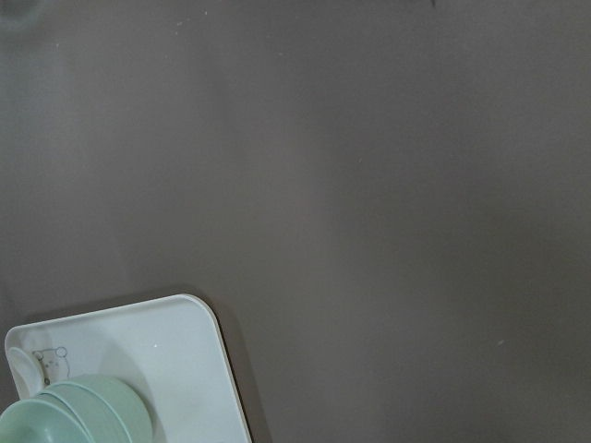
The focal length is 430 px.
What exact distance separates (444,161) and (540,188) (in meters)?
0.07

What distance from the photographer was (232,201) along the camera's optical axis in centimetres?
38.1

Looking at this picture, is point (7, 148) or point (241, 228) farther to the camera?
point (7, 148)

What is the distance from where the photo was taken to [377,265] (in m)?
0.34

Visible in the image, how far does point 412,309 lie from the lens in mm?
338

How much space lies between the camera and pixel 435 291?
1.078 ft

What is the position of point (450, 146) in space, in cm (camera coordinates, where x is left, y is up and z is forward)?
(-11.1, 5.3, 30.9)

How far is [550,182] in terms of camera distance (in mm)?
289

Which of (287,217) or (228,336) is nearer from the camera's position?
(287,217)

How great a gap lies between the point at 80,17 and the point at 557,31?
1.337 feet

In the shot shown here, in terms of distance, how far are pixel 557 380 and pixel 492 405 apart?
0.05 meters

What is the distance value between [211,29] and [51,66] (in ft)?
0.63

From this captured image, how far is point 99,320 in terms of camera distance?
462 mm

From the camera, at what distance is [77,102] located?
429 millimetres

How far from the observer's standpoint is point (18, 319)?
1.685ft

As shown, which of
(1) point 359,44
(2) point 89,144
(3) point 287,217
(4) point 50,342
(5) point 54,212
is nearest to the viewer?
(1) point 359,44

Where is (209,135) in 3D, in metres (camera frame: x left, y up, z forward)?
(0.078, 0.076, 0.379)

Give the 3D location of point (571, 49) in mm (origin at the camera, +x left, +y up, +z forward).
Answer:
(-177, 110, 273)

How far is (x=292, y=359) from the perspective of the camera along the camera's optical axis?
1.260 feet

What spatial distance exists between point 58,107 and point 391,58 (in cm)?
33.8

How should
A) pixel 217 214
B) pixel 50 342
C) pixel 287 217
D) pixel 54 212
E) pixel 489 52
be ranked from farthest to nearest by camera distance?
1. pixel 50 342
2. pixel 54 212
3. pixel 217 214
4. pixel 287 217
5. pixel 489 52

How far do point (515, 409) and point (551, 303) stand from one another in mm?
88

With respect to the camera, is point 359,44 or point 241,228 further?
point 241,228
